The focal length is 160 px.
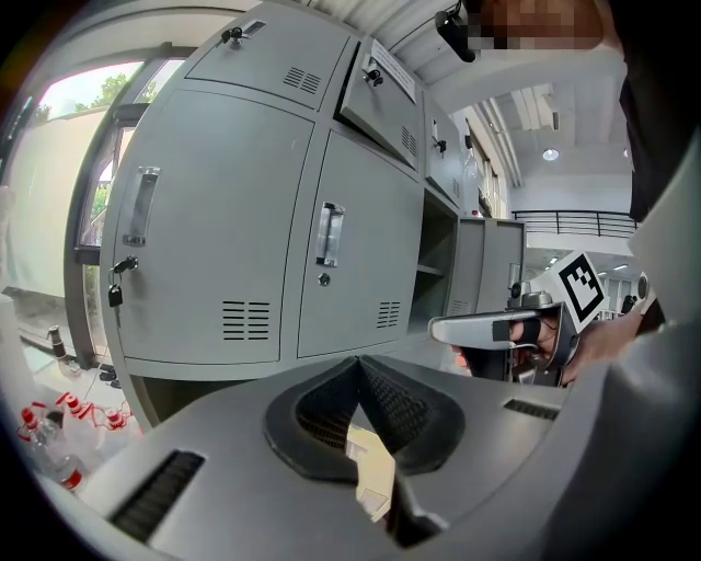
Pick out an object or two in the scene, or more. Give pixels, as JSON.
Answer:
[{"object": "padlock", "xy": [115, 295]}]

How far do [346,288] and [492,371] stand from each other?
256mm

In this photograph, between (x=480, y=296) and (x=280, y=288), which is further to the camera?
(x=480, y=296)

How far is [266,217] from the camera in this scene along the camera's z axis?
21.7 centimetres

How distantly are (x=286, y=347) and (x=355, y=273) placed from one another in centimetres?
18.1

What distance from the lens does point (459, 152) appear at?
53.8 cm

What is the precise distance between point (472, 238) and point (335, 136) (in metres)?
0.563

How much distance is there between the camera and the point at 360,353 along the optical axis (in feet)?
1.125

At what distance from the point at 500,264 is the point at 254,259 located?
0.701 meters

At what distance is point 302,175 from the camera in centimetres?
23.5

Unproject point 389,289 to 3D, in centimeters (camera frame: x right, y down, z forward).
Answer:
(8.5, 2.9, 36.8)

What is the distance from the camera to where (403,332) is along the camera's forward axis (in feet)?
1.367

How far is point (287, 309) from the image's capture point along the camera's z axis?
248mm

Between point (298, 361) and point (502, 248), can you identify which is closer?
point (298, 361)

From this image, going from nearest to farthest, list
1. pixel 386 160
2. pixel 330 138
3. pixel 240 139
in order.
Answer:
pixel 240 139 → pixel 330 138 → pixel 386 160

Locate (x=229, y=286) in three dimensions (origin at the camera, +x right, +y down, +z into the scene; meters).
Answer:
(-0.170, 0.013, 0.199)

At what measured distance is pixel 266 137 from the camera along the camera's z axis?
19.3 centimetres

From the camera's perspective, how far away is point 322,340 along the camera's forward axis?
288mm
